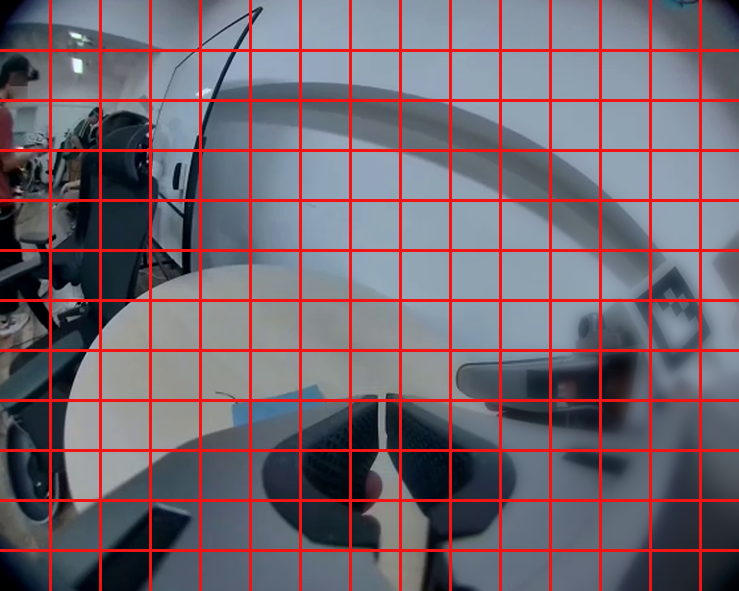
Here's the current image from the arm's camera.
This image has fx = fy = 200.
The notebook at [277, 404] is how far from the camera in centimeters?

30.4 centimetres

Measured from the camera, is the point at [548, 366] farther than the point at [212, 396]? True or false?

false

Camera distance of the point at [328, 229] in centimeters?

94.2 centimetres

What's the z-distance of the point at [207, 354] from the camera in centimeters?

33.6 centimetres

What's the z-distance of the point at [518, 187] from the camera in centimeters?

62.9 centimetres

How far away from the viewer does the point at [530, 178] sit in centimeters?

60.0 centimetres

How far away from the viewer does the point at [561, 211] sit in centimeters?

58.6 centimetres

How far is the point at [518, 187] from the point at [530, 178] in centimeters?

7.0 centimetres

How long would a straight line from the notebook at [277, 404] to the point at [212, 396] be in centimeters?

11.4 centimetres

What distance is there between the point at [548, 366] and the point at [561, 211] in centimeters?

92.7 centimetres

